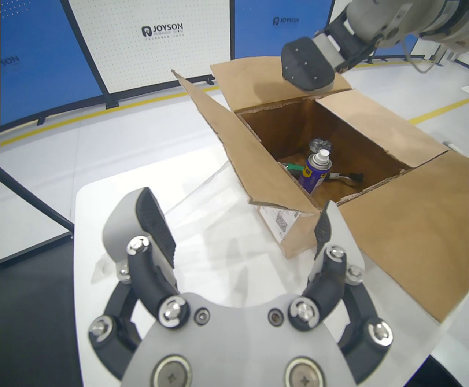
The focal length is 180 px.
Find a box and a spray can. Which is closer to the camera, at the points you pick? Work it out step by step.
Box: at (407, 215), depth ≈ 17.3 cm
Spray can: at (316, 169), depth ≈ 31.9 cm
Comparison: 17.3 < 31.9
Answer: box
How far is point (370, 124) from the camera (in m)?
0.30
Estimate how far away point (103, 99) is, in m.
1.81
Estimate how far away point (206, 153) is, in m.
0.48
